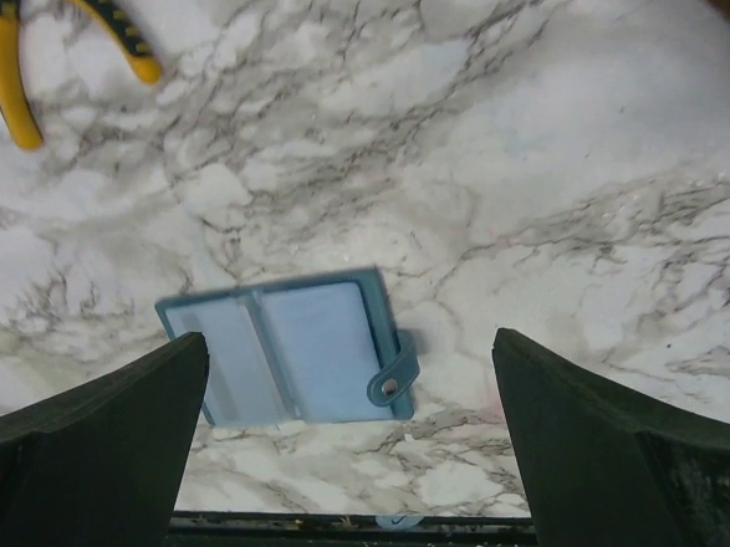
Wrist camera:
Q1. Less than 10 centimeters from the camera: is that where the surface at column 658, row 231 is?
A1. No

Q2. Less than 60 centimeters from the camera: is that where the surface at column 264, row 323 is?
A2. Yes

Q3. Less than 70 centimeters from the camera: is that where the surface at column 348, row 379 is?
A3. Yes

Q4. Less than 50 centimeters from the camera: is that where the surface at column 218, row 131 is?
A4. Yes

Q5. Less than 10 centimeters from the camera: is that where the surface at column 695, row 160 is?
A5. No

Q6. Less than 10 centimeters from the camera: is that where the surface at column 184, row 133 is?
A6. No

